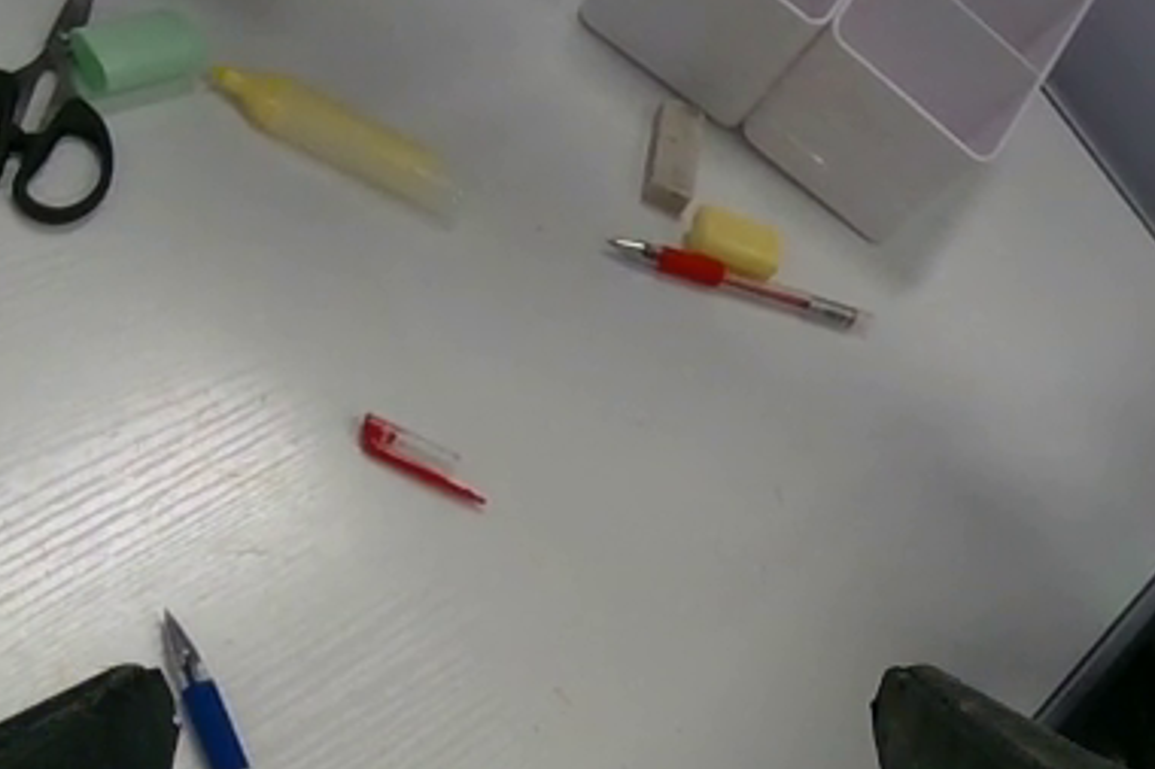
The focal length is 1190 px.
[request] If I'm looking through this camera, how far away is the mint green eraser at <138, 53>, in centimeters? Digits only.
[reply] 40.8
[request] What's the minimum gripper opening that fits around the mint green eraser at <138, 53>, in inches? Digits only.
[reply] 1.0
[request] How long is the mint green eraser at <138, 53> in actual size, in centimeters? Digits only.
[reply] 4.6
